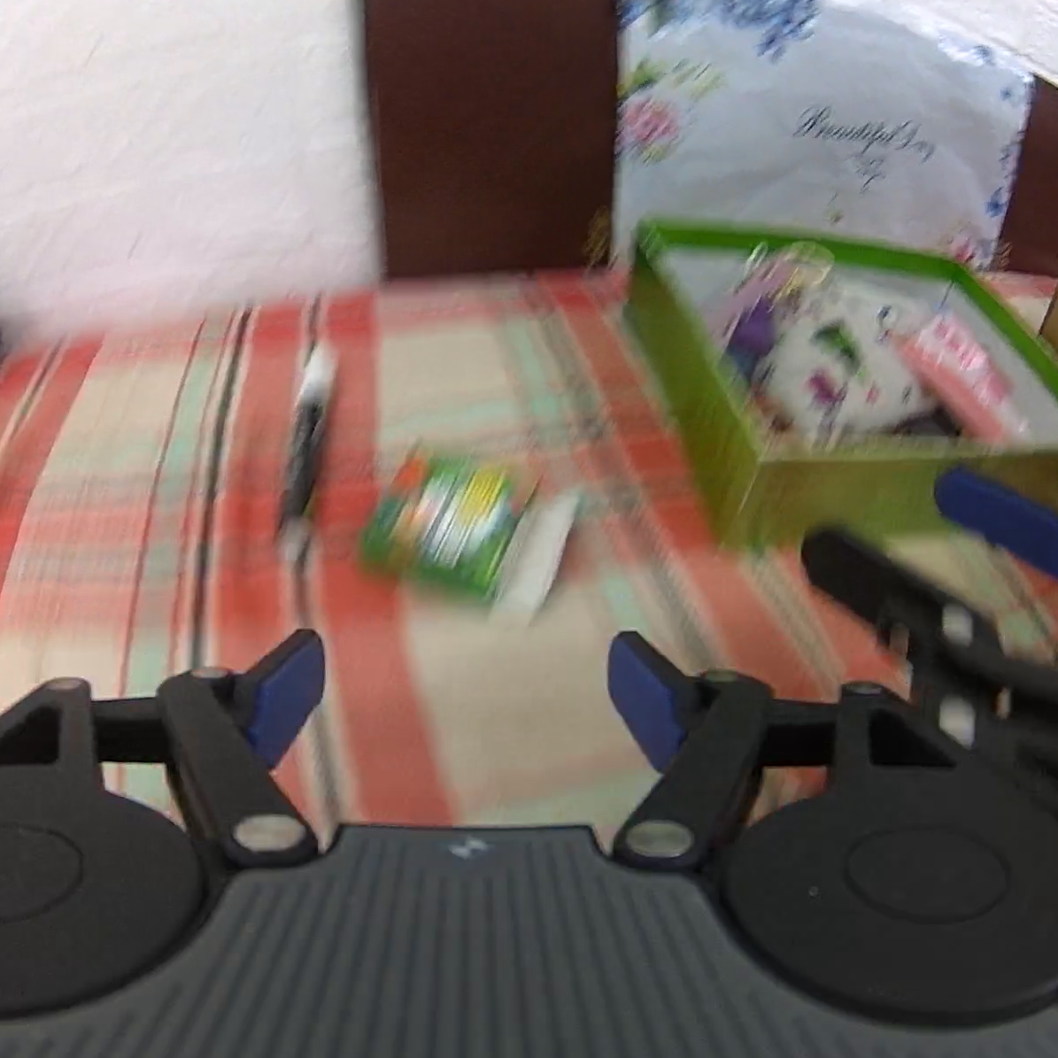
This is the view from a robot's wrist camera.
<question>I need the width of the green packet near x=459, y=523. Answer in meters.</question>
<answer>0.08 m.</answer>
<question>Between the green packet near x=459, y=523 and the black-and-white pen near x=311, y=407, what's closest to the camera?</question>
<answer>The green packet.</answer>
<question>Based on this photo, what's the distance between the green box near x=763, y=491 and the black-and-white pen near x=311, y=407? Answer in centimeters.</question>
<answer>22 cm.</answer>
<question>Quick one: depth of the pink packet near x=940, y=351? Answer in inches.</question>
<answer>11 in.</answer>
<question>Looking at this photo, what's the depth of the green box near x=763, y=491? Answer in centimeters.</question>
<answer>24 cm.</answer>
